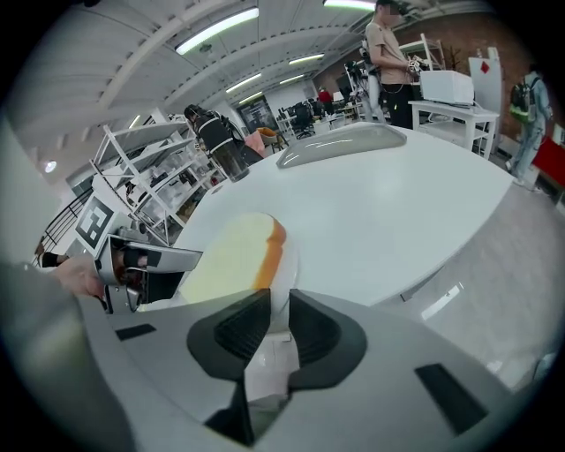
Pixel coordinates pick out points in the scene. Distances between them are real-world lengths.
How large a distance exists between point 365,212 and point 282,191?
170 mm

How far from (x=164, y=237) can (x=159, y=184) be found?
91.4 cm

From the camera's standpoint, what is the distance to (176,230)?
6.129 feet

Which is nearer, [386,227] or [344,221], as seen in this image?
[386,227]

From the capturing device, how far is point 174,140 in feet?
7.516

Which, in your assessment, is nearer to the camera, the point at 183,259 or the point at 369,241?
the point at 369,241

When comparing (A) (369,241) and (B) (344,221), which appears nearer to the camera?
(A) (369,241)

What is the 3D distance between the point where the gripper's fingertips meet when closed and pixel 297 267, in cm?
4.4

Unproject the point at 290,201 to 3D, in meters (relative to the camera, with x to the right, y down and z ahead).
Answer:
(0.018, -0.039, 0.237)

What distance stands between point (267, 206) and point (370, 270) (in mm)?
202

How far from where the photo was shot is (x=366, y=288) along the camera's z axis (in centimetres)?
9.8

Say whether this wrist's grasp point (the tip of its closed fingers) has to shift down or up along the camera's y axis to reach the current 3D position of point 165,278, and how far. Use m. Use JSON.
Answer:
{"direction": "down", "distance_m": 0.022}

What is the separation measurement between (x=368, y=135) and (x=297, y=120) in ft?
16.364

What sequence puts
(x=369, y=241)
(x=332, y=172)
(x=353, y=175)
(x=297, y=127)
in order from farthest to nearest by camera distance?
(x=297, y=127)
(x=332, y=172)
(x=353, y=175)
(x=369, y=241)

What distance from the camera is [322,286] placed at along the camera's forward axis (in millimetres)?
117

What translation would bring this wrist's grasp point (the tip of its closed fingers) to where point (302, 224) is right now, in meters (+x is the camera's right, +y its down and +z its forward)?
(0.037, -0.051, 0.079)

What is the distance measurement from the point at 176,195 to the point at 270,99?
5903 mm

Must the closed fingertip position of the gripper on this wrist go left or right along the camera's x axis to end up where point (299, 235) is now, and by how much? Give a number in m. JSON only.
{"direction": "right", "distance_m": 0.032}

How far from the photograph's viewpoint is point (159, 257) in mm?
127

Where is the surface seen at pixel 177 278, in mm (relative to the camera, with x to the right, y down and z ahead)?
(-144, 77, 150)

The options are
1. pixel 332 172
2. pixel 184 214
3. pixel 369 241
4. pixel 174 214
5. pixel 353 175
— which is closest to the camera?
pixel 369 241

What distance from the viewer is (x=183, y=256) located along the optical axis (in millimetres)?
152

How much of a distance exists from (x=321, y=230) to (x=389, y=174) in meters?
0.159

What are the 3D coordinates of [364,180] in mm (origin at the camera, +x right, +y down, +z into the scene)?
(138, -71, 194)

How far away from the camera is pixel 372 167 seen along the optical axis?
210 mm

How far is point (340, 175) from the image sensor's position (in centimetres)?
23.2

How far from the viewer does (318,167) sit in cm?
28.8
